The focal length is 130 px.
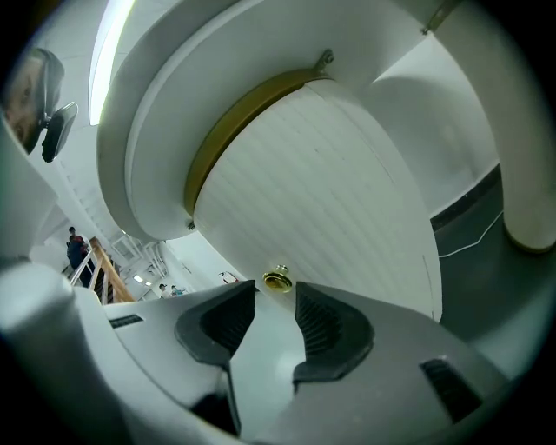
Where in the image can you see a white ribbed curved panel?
[329,190]

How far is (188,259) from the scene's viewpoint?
7.291ft

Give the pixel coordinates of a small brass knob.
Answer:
(278, 280)

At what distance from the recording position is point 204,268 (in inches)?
77.43
